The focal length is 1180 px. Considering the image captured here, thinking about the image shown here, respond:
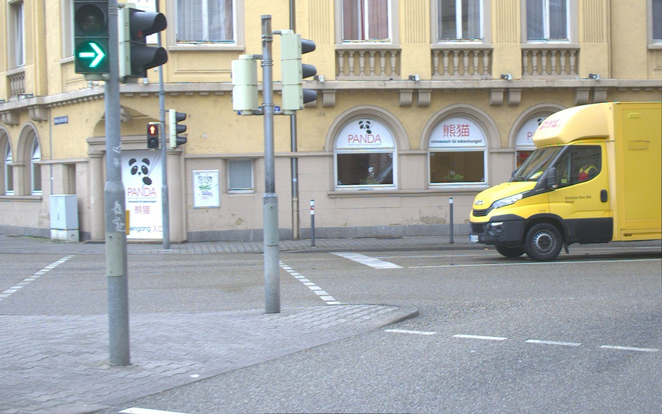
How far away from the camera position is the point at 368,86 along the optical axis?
2823cm

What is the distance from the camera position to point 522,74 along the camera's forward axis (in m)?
28.8

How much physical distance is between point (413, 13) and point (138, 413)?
21882 mm

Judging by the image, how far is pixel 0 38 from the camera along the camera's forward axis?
35207 millimetres

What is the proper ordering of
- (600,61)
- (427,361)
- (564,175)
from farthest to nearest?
(600,61)
(564,175)
(427,361)

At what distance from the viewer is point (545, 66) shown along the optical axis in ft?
95.3

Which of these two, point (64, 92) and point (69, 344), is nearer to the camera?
point (69, 344)

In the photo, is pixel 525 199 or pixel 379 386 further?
pixel 525 199

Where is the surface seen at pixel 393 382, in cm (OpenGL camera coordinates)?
(49, -134, -884)

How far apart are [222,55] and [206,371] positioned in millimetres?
19508

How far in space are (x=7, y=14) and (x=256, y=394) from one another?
90.6 feet

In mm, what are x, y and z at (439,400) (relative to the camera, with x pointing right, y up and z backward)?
(771, -1367, -8248)

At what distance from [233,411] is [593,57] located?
22995 millimetres

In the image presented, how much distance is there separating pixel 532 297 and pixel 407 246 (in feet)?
37.5

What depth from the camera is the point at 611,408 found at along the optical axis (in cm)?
799

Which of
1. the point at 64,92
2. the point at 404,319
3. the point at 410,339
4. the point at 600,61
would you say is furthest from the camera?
the point at 64,92

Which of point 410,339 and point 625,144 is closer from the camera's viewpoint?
point 410,339

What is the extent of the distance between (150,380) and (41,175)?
2586 centimetres

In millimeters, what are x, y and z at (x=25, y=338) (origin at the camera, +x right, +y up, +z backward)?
(-2771, -1235, -10795)

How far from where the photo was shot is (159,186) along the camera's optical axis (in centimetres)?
2886

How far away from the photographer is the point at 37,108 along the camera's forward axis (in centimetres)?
3255

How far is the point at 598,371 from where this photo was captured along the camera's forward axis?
9464 millimetres

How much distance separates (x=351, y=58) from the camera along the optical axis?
28427 millimetres
